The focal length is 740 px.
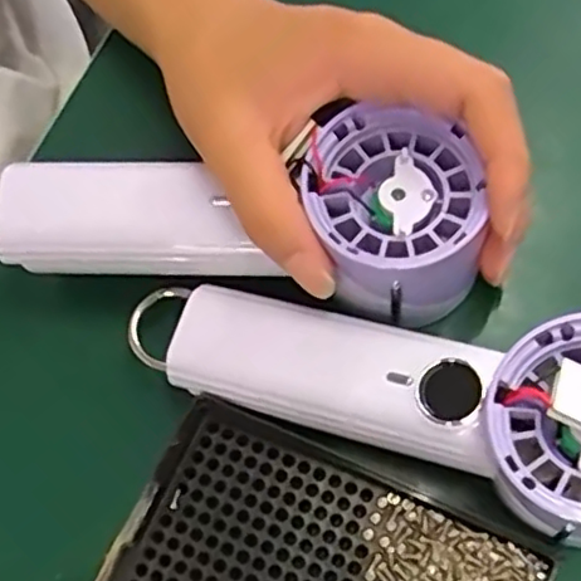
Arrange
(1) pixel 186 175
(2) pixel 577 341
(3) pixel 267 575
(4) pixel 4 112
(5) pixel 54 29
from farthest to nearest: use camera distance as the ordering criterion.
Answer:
(5) pixel 54 29 > (4) pixel 4 112 > (1) pixel 186 175 > (3) pixel 267 575 > (2) pixel 577 341

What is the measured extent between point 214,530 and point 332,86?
0.16 m

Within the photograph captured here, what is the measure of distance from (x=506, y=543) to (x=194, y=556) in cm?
10.6

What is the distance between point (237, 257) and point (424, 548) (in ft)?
0.40

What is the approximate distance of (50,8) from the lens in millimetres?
477

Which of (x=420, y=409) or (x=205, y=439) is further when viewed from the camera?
(x=205, y=439)

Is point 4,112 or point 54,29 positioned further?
point 54,29

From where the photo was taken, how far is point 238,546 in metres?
0.25

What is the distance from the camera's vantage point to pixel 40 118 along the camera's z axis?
433 millimetres

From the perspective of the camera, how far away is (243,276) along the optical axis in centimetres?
27.3

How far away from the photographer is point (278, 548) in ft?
0.81

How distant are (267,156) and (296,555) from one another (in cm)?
13.5

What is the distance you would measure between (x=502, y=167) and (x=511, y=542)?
0.396 feet

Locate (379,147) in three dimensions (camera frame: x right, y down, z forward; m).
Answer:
(0.031, -0.050, 0.263)

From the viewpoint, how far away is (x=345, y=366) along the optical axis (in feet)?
0.81

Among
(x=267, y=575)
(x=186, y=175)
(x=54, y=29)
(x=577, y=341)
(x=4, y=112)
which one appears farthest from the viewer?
(x=54, y=29)

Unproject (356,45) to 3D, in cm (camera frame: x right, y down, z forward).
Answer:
(2.2, -7.9, 24.7)

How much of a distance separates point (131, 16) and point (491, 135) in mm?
156

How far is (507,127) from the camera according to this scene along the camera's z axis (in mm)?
226

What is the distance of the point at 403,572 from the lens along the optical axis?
0.24m

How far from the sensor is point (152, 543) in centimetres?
25.3

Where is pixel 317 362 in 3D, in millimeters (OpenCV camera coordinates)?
(9, 25, 252)

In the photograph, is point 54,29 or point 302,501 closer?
point 302,501
